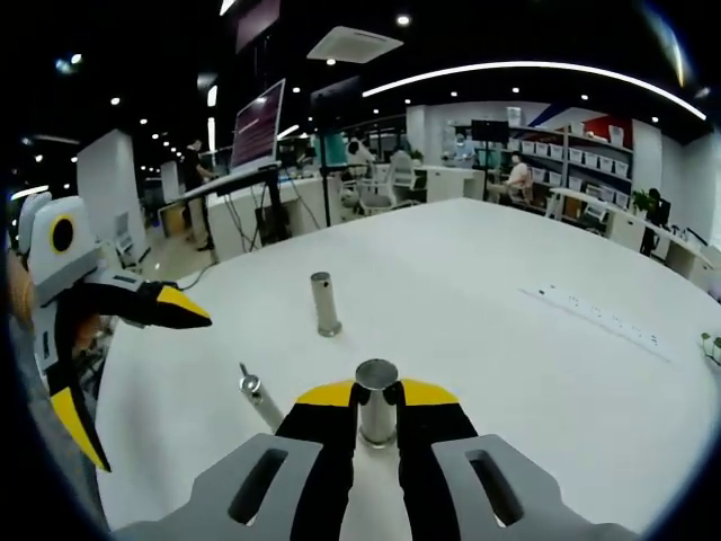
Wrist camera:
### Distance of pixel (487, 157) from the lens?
Approx. 302.2 cm

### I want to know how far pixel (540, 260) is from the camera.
Approx. 36.9 cm

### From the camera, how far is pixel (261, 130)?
Approx. 51.6 cm

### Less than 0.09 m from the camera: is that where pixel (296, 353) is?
No

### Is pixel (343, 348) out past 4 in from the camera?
Yes

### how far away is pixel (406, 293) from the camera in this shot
Approx. 30.0 cm

